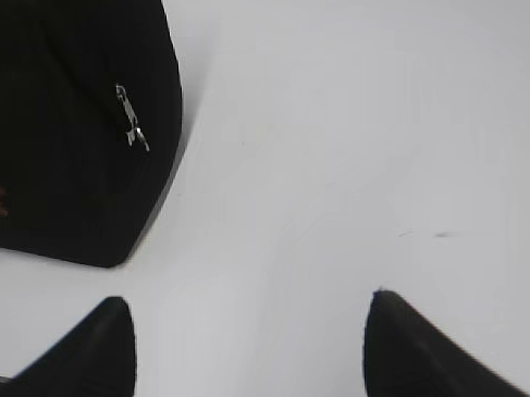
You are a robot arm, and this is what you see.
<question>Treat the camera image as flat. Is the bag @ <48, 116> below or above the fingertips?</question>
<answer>above</answer>
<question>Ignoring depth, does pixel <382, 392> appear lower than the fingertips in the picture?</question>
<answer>yes</answer>
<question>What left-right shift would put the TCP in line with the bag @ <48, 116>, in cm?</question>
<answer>left: 10.4</answer>
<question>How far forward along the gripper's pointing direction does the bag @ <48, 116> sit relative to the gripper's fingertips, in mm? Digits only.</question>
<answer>183</answer>
